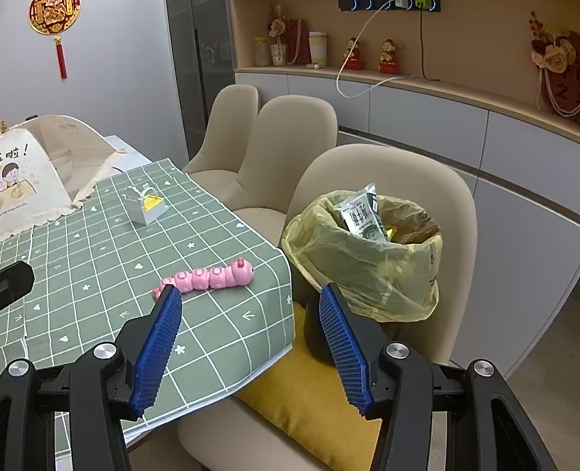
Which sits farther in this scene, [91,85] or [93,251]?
[91,85]

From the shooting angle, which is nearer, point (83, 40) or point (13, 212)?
point (13, 212)

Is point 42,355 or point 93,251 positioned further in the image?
point 93,251

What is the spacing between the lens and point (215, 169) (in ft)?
5.230

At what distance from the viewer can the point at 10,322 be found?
332 mm

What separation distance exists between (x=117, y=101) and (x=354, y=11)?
169.4 centimetres

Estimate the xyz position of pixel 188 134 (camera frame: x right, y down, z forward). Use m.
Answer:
(-0.780, -0.778, 2.212)

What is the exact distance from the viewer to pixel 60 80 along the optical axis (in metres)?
1.443

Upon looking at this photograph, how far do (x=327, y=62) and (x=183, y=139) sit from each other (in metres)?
1.423

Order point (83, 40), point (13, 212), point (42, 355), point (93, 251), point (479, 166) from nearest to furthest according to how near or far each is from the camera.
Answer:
point (42, 355)
point (93, 251)
point (13, 212)
point (479, 166)
point (83, 40)

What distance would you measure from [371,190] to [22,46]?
2.238 metres

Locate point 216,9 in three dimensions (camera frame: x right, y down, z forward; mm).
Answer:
(-365, -1223, 1316)

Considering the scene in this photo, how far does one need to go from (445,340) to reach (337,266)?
11.87 inches

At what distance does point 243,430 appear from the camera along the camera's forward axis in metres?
0.538

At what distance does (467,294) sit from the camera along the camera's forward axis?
513mm

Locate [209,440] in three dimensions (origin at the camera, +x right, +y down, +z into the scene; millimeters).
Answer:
(-150, 430, 525)

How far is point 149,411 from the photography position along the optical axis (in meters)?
0.271

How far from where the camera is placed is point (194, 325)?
1.243ft

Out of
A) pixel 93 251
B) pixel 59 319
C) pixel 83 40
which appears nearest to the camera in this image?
pixel 59 319

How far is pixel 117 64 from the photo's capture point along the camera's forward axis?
1.671 m

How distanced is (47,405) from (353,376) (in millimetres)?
92

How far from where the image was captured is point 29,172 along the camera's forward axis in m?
0.570

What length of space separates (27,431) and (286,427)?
1.834 ft
